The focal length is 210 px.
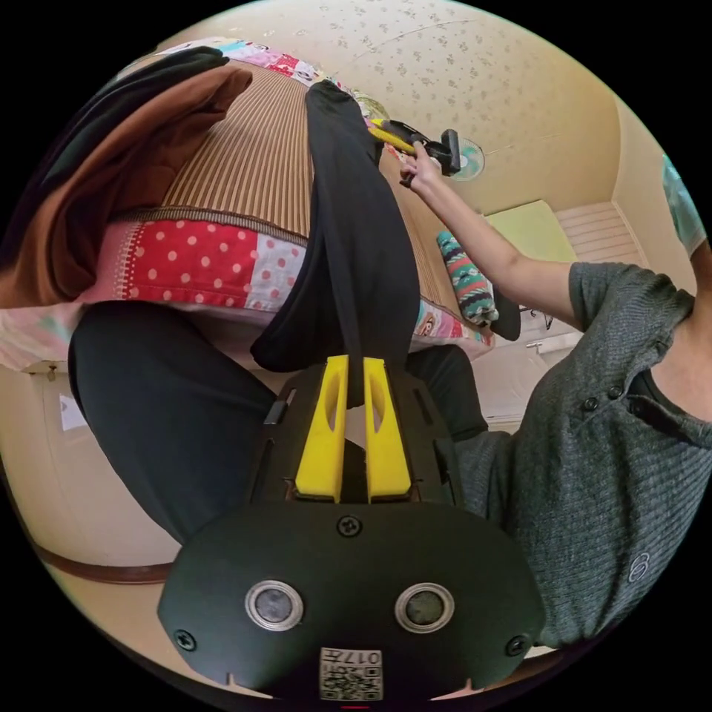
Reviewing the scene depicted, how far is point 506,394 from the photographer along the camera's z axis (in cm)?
230.6

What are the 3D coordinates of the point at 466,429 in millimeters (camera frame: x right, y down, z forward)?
(285, 174, 503)

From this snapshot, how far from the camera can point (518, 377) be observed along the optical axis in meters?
2.190

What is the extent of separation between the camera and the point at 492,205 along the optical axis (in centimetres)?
174.6

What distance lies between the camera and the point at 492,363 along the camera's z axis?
2.402 m

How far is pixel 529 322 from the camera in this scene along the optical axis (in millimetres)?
2033

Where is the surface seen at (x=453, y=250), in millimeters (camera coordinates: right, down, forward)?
(375, -461, 720)

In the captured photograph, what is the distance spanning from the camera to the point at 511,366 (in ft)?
7.359

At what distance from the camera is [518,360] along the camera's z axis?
2.174 metres

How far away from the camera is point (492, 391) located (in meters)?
2.424

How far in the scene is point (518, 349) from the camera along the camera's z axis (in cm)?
216.3
